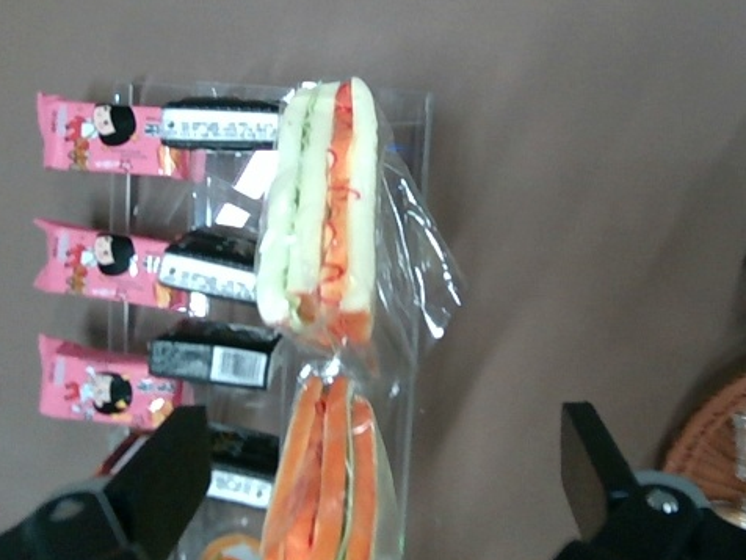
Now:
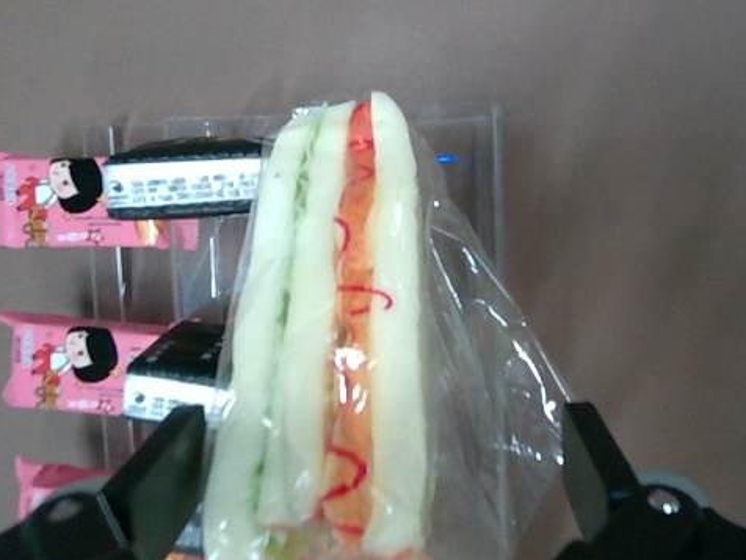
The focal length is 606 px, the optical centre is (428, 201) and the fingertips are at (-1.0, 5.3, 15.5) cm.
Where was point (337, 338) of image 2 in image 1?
[328, 213]
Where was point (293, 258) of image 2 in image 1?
[301, 170]
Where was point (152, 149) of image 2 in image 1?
[197, 101]
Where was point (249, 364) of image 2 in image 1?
[278, 222]
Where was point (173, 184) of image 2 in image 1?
[210, 126]
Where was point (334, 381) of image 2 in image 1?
[326, 235]
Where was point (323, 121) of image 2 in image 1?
[319, 92]
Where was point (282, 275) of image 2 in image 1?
[295, 179]
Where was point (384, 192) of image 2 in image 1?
[358, 137]
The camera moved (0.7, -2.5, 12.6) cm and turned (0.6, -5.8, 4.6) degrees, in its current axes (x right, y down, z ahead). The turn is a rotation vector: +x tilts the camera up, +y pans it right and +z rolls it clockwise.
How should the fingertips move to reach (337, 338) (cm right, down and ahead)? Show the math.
Match in image 1: (328, 213)
Lens distortion: small
Corrected for the turn = (328, 213) rotated by (-0.6, 5.8, -4.6) degrees = (392, 225)
Parallax in y = 225 - 338 = -113 px
Pixels from centre = 225 - 201 = 24 px
Depth = (focal length * move down - pixels from centre * move ahead) / parallax = (606 * (-2.5) - 24 * 12.6) / (-113) = (-1515 - 302.4) / (-113) = -1817.4 / (-113) = 16.1 cm
Right of the camera = (x - centre x) * depth / focal length = (337 - 428) * 16.1 / 606 = -2.4 cm
Down from the camera = (y - centre y) * depth / focal length = (338 - 201) * 16.1 / 606 = 3.6 cm
Offset = (right, down, depth) - fingertips = (-2.4, 3.6, 16.1) - (-1.0, 5.3, 15.5) = (-1.4, -1.7, 0.6) cm
If I closed now, would that point be between the fingertips? maybe
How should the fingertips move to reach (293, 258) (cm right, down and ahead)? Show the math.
Match in image 1: (301, 170)
Lens distortion: small
Corrected for the turn = (301, 170) rotated by (-0.6, 5.8, -4.6) degrees = (362, 184)
Parallax in y = 184 - 258 = -74 px
Pixels from centre = 184 - 201 = -17 px
Depth = (focal length * move down - pixels from centre * move ahead) / parallax = (606 * (-2.5) - (-17) * 12.6) / (-74) = (-1515 - (-214.2)) / (-74) = -1300.8 / (-74) = 17.6 cm
Right of the camera = (x - centre x) * depth / focal length = (293 - 428) * 17.6 / 606 = -3.9 cm
Down from the camera = (y - centre y) * depth / focal length = (258 - 201) * 17.6 / 606 = 1.7 cm
Offset = (right, down, depth) - fingertips = (-3.9, 1.7, 17.6) - (-1.0, 5.3, 15.5) = (-2.9, -3.6, 2.1) cm
If I closed now, would that point be between the fingertips? no
